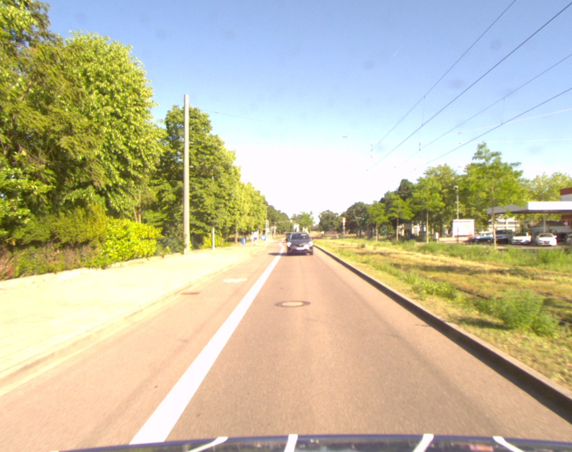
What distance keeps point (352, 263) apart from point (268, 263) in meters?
4.57

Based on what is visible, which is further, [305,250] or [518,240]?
[518,240]

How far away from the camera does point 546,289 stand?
10.9 meters

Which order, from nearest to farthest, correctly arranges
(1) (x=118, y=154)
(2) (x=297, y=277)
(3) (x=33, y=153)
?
(3) (x=33, y=153) → (2) (x=297, y=277) → (1) (x=118, y=154)

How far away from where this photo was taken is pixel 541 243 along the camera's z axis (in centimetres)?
4386

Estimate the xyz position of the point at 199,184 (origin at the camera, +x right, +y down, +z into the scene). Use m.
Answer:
(-6.39, -3.05, 29.70)

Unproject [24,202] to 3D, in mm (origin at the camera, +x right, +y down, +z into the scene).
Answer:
(-6754, -583, 10507)

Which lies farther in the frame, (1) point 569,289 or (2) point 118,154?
(2) point 118,154

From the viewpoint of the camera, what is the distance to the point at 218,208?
30.2 meters

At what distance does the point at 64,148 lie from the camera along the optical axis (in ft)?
36.9

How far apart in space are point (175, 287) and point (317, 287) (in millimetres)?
4283

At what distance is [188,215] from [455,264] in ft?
54.3

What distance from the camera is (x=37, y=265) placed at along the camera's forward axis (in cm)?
1179

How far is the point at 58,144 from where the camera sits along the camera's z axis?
10286 millimetres

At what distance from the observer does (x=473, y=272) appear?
16.7 meters

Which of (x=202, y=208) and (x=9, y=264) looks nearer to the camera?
(x=9, y=264)

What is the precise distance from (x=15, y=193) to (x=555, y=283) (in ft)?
50.3

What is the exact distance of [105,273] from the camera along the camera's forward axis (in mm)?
15227

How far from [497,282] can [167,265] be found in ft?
46.0

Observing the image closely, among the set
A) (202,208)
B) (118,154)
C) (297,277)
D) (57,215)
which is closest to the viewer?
(57,215)

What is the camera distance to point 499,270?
56.6 feet

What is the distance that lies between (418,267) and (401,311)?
1015 cm

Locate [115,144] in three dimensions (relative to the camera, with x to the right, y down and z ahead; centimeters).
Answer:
(-841, -397, 1999)
